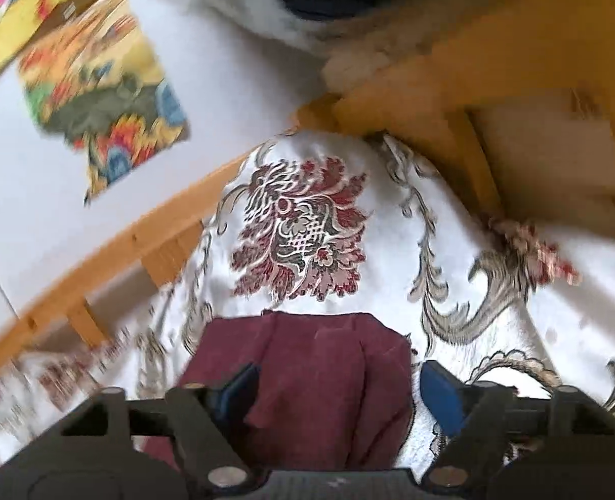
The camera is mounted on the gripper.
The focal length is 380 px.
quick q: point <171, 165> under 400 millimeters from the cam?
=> No
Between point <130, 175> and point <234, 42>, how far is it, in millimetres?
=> 295 millimeters
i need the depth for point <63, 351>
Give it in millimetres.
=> 599 millimeters
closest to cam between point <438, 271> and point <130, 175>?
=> Point <438, 271>
